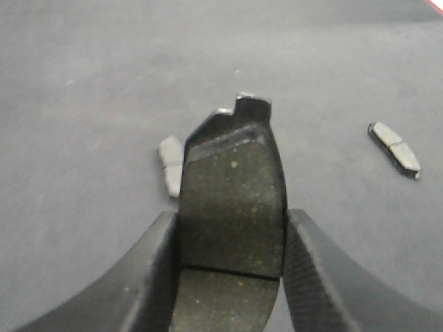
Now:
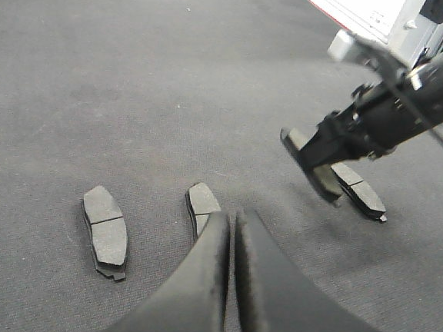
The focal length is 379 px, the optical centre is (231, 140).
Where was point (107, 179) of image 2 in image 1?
[177, 132]
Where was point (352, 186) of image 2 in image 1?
[391, 146]
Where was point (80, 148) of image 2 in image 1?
[156, 106]
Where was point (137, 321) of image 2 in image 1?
on the gripper
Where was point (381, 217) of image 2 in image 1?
[416, 176]
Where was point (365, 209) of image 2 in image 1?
[400, 167]
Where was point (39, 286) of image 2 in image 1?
[129, 207]
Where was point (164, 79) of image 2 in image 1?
[226, 46]
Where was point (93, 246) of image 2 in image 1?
[166, 181]
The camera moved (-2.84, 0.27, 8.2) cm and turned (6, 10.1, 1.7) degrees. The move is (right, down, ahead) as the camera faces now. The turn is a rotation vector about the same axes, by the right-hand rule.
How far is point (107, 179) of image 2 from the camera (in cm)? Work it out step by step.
In image 1: (177, 132)
Lens distortion: small
With the camera's turn undone = (177, 132) rotated by (-6, -10.1, -1.7) degrees = (106, 175)
Disparity in y = 175 - 179 = -4 px, too small to triangulate
Depth by eye ≈ 44.4 cm
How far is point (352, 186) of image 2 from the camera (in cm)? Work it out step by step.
In image 1: (391, 146)
Lens distortion: small
With the camera's turn undone = (391, 146) rotated by (-6, -10.1, -1.7) degrees = (318, 181)
Disparity in x = 318 - 352 = -34 px
Pixels from centre = 318 - 231 = 87 px
Depth = (focal length × move right - pixels from centre × move ahead) / disparity = (379 × (-2.84) - 87 × 8.2) / (-34) = (-1076.36 - 713.4) / (-34) = -1789.76 / (-34) = 52.6 cm
